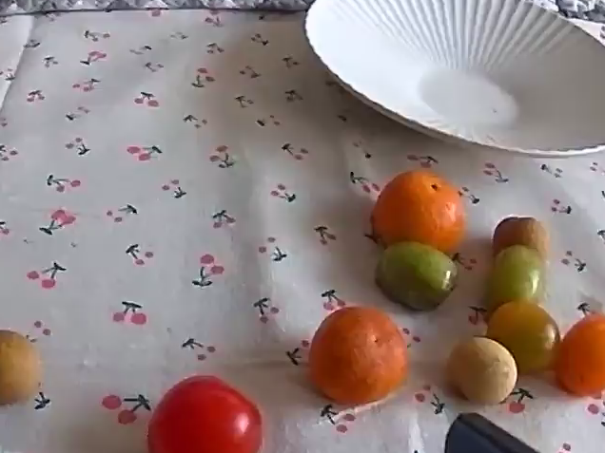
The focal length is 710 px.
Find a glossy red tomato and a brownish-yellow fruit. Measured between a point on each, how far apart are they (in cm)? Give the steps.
Glossy red tomato: at (205, 425), depth ≈ 23.1 cm
Brownish-yellow fruit: at (5, 366), depth ≈ 25.1 cm
Difference across the image ≈ 7.6 cm
Depth difference = 25.1 - 23.1 = 2.0 cm
Total distance = √(difference across the image² + depth difference²) = √(7.6² + 2.0²) = 7.9 cm
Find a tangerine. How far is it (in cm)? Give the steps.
Position in the image: (359, 357)
Edge pixels: (308, 356), (406, 356)
Apparent span = 406 - 308 = 98 px
Real span ≈ 3.7 cm
Depth = focal length × real span / apparent span = 710 × 3.7 / 98 = 26.8 cm
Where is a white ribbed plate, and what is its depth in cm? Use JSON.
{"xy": [464, 61], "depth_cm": 45.6}
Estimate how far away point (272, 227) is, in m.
0.34
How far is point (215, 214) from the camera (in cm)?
34.6
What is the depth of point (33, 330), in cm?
29.1
